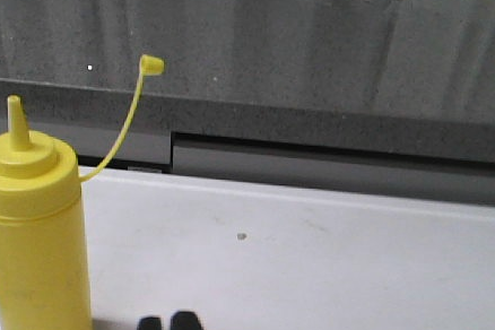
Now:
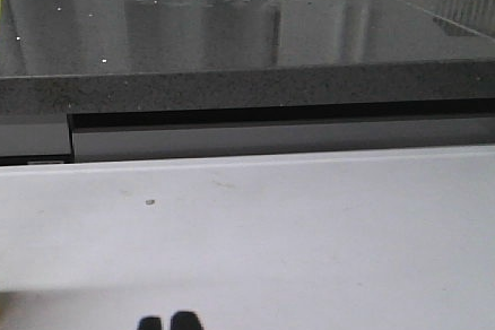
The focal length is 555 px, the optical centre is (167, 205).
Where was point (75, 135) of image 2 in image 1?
[176, 148]
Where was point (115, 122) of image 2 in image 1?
[216, 139]
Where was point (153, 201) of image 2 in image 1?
[244, 236]
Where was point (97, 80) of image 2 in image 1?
[206, 105]
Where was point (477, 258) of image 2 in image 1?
out of view
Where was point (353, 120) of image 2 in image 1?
[463, 171]
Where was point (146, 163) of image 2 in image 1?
[241, 185]
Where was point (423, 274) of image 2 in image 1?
out of view
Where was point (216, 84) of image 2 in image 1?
[325, 123]
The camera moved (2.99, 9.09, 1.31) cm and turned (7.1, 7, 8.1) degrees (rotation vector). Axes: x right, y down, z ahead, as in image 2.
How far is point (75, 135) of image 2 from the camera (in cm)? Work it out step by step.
In image 1: (176, 148)
Lens distortion: small
Without the rotation = (176, 148) rotated by (-7.1, -7, -8.1) degrees = (105, 221)
Shift in y = 221 - 135 = 86 px
Pixels from centre = 221 - 205 = 16 px
Depth = (focal length * move down - pixels from centre * move ahead) / shift = (555 * 9.09 - 16 * 1.31) / 86 = (5044.95 - 20.96) / 86 = 5023.99 / 86 = 58.4 cm
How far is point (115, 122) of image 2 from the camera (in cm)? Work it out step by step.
In image 1: (216, 139)
Lens distortion: small
Without the rotation = (216, 139) rotated by (-7.1, -7, -8.1) degrees = (143, 207)
Shift in y = 207 - 122 = 85 px
Pixels from centre = 207 - 205 = 2 px
Depth = (focal length * move down - pixels from centre * move ahead) / shift = (555 * 9.09 - 2 * 1.31) / 85 = (5044.95 - 2.62) / 85 = 5042.33 / 85 = 59.3 cm
